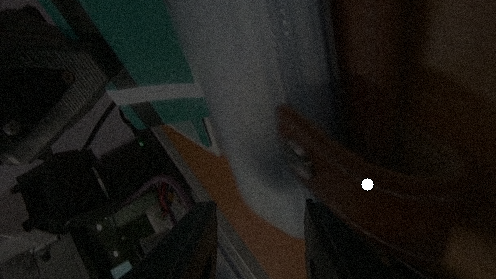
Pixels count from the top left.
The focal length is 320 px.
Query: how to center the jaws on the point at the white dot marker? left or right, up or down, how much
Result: Right: 1.9 cm, then up: 3.4 cm
